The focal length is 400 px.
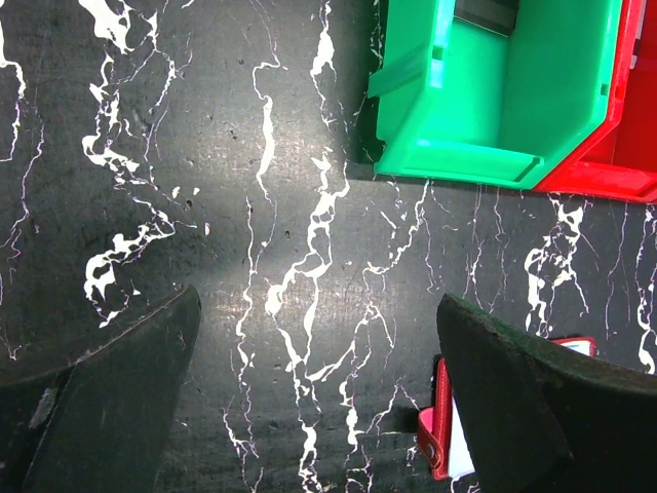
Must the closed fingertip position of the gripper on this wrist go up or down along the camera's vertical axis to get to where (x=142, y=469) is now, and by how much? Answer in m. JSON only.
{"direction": "down", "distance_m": 0.038}

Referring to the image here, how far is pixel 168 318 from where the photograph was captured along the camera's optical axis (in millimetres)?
121

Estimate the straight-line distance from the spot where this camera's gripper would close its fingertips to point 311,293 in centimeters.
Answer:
12.6

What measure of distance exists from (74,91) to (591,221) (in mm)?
395

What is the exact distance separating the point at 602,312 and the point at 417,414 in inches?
7.84

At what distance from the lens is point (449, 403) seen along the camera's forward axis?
0.315 meters

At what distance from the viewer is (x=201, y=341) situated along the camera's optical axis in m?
0.257

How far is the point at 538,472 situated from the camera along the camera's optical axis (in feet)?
0.260

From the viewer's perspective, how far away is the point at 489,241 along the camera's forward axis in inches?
12.35

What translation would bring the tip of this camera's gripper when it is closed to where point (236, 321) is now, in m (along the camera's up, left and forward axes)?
(-0.028, 0.053, 0.113)

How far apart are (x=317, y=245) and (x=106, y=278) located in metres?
0.131

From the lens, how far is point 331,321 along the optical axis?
0.926 ft

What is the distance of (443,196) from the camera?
0.973ft

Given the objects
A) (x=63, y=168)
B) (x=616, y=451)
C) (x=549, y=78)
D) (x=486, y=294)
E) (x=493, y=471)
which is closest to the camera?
(x=616, y=451)

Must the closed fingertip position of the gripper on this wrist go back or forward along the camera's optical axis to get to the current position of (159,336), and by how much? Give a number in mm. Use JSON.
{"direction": "back", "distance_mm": 35}

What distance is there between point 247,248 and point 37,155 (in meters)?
0.126

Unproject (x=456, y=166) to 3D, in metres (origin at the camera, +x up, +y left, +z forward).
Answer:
(0.052, -0.085, 0.252)

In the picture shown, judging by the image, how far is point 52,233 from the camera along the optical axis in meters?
0.224

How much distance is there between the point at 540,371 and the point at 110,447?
9.3 cm

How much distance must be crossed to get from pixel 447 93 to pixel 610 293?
0.242 metres

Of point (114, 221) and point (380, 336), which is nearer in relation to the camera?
point (114, 221)

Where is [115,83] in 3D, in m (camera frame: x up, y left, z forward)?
(0.093, 0.116, 0.224)

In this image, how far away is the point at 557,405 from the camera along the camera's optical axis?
7.3cm

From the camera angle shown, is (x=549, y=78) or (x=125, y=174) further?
(x=549, y=78)

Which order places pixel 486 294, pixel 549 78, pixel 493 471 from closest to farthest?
pixel 493 471
pixel 549 78
pixel 486 294

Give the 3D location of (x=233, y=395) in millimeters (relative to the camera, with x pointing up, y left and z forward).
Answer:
(-98, 59, 268)

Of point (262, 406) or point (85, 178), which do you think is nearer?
point (85, 178)
